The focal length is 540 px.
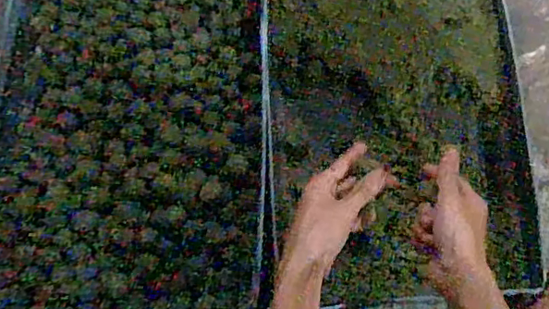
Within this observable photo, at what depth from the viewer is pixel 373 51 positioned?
31.96 inches

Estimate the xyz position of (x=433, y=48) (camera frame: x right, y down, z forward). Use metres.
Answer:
(0.243, -0.163, 0.801)

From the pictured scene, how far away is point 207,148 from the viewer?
79.2cm

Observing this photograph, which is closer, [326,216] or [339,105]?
[326,216]

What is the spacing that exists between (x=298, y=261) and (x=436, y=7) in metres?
0.50

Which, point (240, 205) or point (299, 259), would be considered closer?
point (299, 259)

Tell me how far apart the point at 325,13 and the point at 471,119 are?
276 mm

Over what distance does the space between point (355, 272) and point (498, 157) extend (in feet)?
1.09

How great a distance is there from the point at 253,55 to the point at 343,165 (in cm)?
30.8

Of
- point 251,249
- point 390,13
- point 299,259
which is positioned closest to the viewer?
point 299,259

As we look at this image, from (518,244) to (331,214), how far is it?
0.32 meters

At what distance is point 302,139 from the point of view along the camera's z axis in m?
0.79

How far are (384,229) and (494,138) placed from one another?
0.30 m

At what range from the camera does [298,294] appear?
0.51 m

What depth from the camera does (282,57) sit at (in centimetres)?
80.1

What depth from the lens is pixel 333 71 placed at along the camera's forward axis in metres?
0.81

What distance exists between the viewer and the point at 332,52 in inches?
32.10

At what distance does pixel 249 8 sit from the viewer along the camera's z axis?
33.28 inches

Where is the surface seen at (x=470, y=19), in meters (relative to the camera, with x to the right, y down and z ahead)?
(0.303, -0.209, 0.795)

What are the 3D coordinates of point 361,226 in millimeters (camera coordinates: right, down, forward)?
(88, 72, 545)

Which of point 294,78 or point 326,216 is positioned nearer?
point 326,216

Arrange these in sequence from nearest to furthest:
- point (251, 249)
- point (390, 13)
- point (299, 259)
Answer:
point (299, 259) < point (251, 249) < point (390, 13)

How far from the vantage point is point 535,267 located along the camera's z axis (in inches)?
27.12
